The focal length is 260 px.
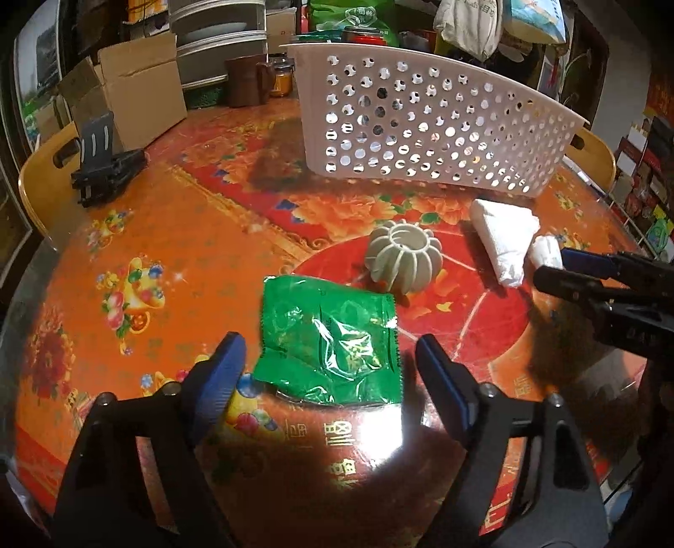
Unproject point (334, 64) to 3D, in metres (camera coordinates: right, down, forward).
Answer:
(0.003, -0.134, 0.133)

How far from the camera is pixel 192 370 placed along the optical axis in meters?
0.080

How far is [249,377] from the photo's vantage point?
4.62 inches

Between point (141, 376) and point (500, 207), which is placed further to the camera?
point (500, 207)

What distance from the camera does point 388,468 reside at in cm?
8.9

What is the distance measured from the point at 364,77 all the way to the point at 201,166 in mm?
209

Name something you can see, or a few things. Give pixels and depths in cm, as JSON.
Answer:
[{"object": "table", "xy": [168, 236], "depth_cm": 18.2}, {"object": "green packet", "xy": [330, 343], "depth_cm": 11.4}]

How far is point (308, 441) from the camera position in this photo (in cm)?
9.8

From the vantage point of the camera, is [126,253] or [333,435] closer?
[333,435]

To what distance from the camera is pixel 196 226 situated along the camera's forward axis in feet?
0.621

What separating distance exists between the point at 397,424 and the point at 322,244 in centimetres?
12.2

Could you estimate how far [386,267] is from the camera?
13.3 centimetres

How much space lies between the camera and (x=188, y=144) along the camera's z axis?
1.020 feet

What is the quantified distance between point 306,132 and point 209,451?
0.220 metres

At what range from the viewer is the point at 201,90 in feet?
1.429

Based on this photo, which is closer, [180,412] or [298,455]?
[180,412]

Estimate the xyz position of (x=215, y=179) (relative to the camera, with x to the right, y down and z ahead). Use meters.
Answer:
(-0.117, -0.090, 0.236)

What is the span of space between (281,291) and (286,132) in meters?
0.273
